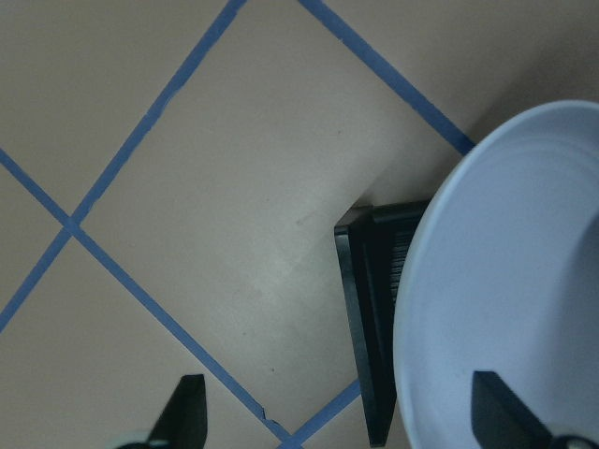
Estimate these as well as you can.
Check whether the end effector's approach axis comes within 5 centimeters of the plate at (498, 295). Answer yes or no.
no
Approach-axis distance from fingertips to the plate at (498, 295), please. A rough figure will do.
~0.06 meters
